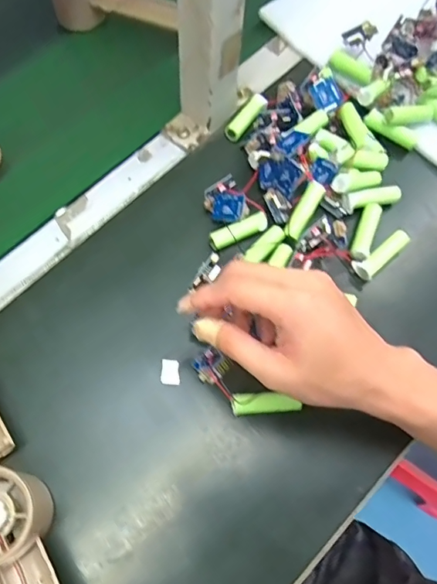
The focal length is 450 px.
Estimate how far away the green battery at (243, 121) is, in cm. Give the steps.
Endpoints: (263, 96), (227, 139)
True span ≈ 5.3 cm
Span in the image = √((263 - 227)² + (139 - 96)²) = 56 px
Depth = focal length × true span / span in the image = 450 × 5.3 / 56 = 42.6 cm
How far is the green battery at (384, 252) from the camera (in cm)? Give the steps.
Endpoints: (356, 274), (409, 237)
True span ≈ 5.4 cm
Span in the image = √((409 - 356)² + (274 - 237)²) = 65 px
Depth = focal length × true span / span in the image = 450 × 5.4 / 65 = 37.4 cm
